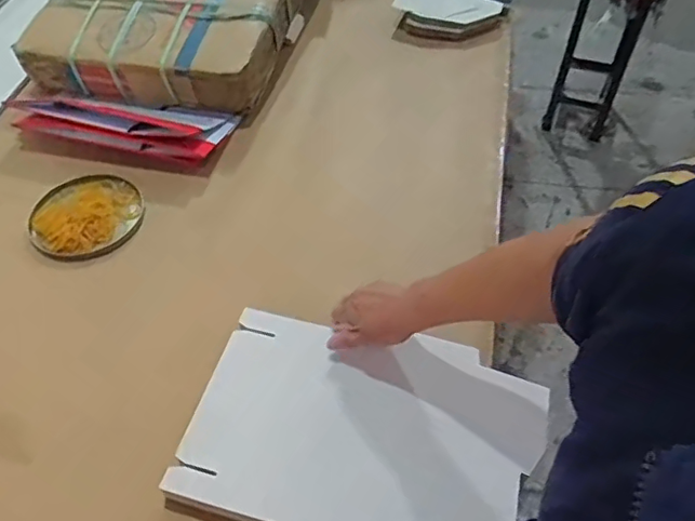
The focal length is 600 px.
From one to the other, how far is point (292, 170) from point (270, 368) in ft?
2.158

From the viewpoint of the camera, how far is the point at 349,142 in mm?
1210

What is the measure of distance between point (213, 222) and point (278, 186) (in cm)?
16.8

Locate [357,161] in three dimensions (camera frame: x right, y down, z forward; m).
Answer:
(0.019, -0.202, 1.229)

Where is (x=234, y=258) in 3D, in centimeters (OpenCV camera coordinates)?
(-26.5, -0.4, 139.9)

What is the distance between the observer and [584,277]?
289mm

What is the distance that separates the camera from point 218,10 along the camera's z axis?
1.067 meters

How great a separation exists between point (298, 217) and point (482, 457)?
2.669ft

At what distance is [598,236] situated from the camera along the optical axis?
282 mm

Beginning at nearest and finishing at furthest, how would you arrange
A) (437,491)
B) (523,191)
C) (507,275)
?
(507,275) < (437,491) < (523,191)

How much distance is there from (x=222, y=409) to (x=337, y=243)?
2.408ft

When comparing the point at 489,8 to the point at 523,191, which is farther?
the point at 523,191

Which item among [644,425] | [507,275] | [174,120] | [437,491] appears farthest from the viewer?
[174,120]

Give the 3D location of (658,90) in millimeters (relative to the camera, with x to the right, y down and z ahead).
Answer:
(1233, -675, 2425)

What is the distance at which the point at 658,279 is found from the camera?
0.767 feet

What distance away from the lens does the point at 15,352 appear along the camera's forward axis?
825 mm

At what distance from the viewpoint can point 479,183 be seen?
115.5cm

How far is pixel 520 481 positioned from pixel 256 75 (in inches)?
31.26

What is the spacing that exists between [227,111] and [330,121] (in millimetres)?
215

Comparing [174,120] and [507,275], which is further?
[174,120]

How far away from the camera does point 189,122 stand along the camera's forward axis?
1.002 metres

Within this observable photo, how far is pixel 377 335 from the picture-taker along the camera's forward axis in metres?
0.643

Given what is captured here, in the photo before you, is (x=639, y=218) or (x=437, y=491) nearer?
(x=639, y=218)
